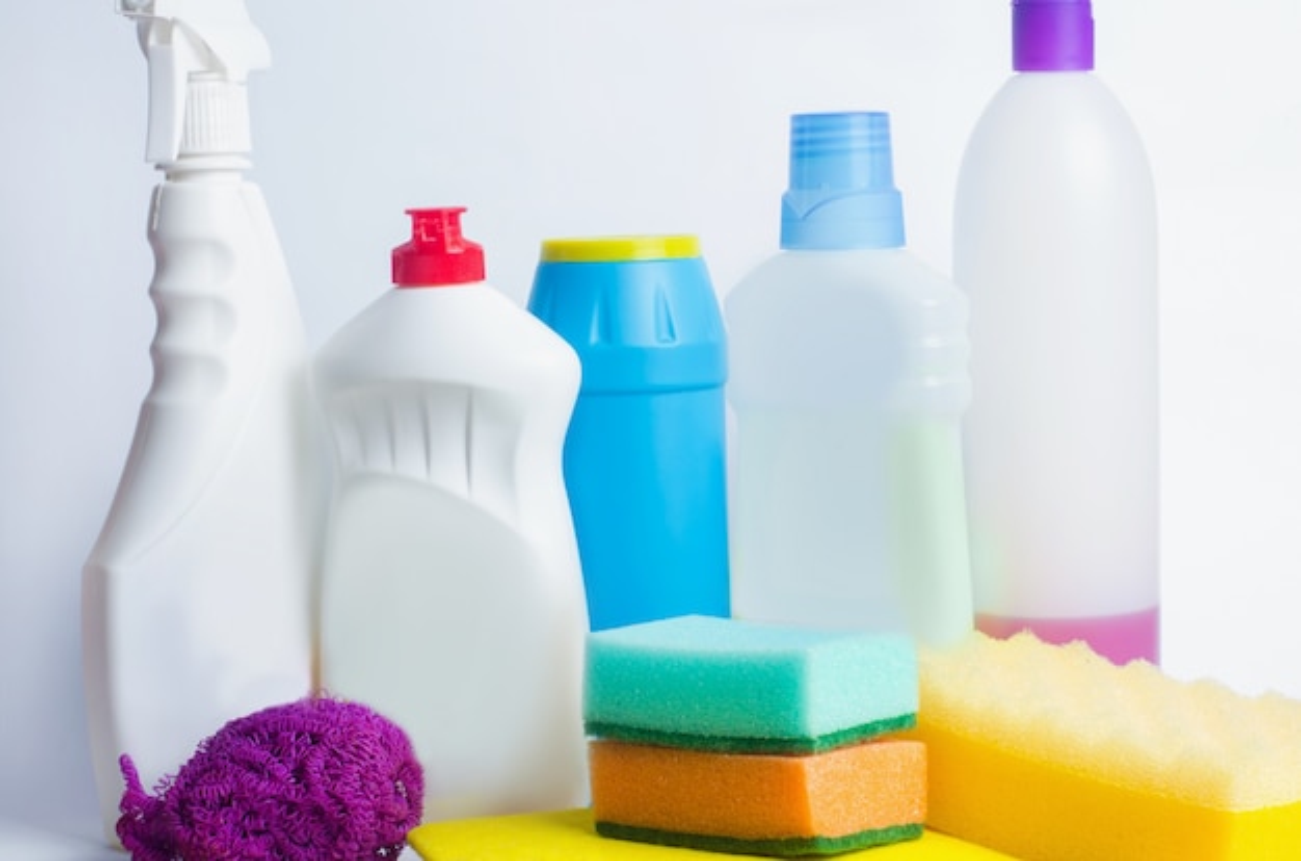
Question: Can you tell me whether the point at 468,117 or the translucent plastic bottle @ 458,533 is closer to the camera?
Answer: The translucent plastic bottle @ 458,533.

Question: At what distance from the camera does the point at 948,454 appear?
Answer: 1209 mm.

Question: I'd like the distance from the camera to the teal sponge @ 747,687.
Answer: 1045 mm.

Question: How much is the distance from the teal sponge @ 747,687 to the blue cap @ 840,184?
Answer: 238 mm.

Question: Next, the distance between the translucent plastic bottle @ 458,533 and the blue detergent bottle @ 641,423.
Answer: 105 mm.

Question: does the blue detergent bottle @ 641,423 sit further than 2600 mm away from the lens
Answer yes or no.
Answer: No.

